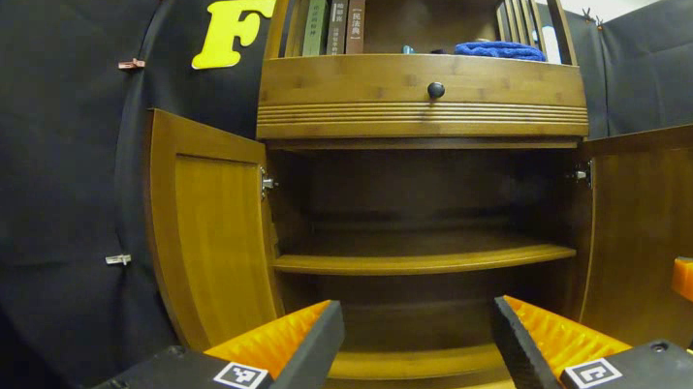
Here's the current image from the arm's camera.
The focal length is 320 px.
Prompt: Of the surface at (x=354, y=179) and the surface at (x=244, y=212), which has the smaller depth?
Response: the surface at (x=244, y=212)

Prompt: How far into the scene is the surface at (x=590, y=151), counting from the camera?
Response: 14.7 inches

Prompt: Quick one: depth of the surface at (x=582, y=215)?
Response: 15.9 inches

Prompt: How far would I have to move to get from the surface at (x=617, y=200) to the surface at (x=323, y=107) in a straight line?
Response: 18.6 inches

